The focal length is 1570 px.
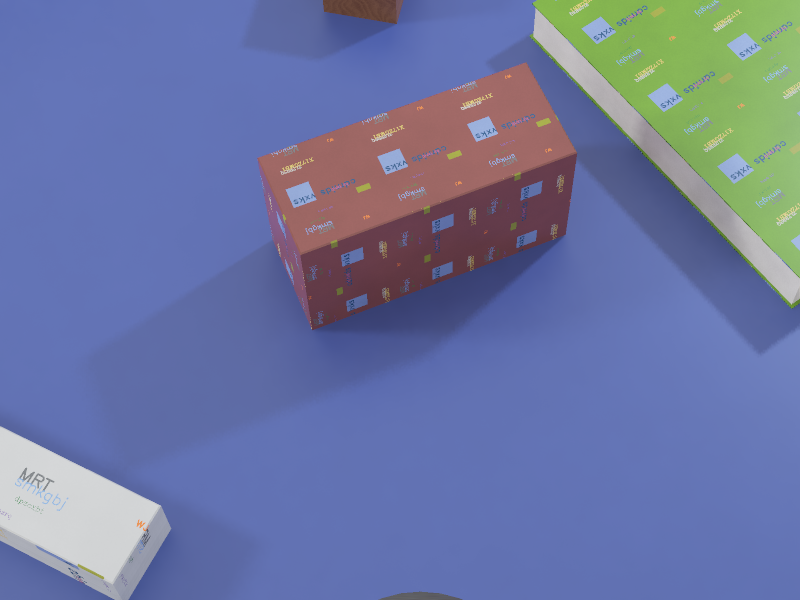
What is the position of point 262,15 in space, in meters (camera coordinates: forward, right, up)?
(1.027, -0.090, 0.186)

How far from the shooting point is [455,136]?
87.1 centimetres

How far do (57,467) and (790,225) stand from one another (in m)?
0.434

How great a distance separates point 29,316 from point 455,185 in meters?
0.268

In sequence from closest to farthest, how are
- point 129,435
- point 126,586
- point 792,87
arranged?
point 126,586, point 129,435, point 792,87

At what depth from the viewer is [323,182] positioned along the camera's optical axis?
2.818 feet

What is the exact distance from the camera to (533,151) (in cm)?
86.5

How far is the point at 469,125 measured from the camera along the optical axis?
0.874 m

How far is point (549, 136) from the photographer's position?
0.870 m

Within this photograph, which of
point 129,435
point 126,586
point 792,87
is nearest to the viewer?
point 126,586

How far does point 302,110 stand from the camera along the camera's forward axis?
99.1 cm

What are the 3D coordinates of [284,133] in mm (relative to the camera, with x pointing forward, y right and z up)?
(984, -72, 104)

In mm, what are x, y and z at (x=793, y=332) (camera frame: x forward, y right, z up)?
(911, 228, -19)

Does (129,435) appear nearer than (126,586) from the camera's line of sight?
No

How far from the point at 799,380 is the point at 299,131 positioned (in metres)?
0.339

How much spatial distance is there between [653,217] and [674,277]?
0.139 feet

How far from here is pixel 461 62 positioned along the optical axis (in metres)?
1.006

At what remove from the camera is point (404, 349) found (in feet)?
2.991

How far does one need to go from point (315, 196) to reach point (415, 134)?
6.7 cm

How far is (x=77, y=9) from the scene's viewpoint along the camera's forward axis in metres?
1.033

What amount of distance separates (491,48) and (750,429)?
30.0 centimetres

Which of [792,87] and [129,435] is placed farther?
[792,87]
